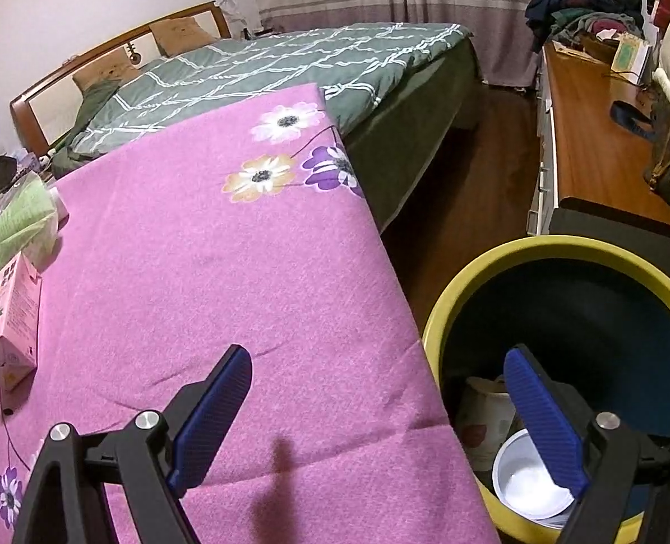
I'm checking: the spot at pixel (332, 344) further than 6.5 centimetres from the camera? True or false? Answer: true
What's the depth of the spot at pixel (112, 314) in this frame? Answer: about 19.8 centimetres
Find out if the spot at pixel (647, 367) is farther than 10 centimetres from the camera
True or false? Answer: true
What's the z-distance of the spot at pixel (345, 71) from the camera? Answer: about 99.0 centimetres
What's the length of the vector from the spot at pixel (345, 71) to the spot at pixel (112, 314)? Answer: about 105.7 centimetres
